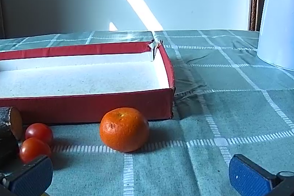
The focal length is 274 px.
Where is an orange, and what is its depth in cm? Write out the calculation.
Pixel: (123, 129)
Endpoints: (99, 130), (149, 130)
Span in the image = 149 - 99 = 50 px
True span ≈ 4.4 cm
Depth = focal length · true span / span in the image = 274 · 4.4 / 50 = 24.1 cm
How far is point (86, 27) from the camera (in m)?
1.231
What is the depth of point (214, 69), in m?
0.423
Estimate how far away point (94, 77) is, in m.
0.396
